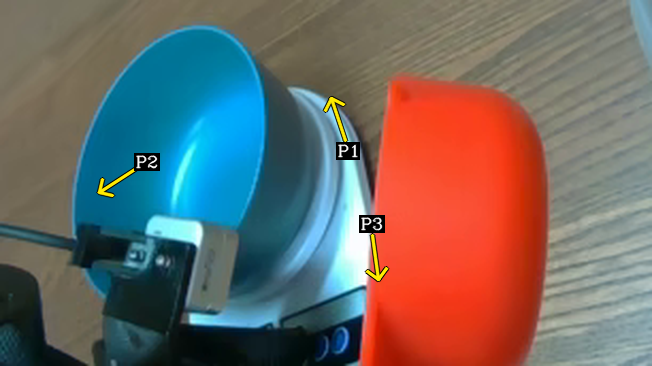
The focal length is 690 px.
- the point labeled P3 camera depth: 4 inches
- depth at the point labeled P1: 19 inches
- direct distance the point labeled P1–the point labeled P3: 15 inches
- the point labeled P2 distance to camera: 18 inches
